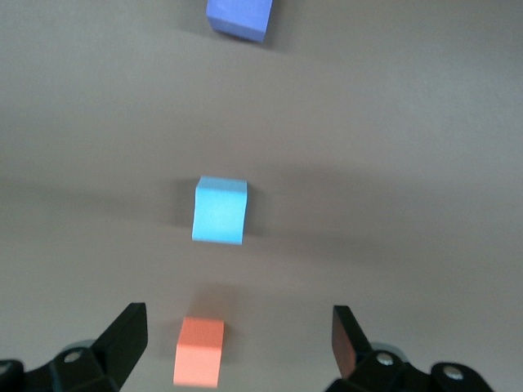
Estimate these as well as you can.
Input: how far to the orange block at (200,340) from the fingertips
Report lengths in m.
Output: 0.314 metres
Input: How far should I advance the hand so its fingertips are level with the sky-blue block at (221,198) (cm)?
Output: 20.3 centimetres
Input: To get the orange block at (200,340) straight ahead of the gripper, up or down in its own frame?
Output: Down
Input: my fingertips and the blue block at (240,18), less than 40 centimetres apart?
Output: Yes
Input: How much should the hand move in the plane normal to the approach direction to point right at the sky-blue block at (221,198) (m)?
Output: Left 0.036 metres and up 0.036 metres
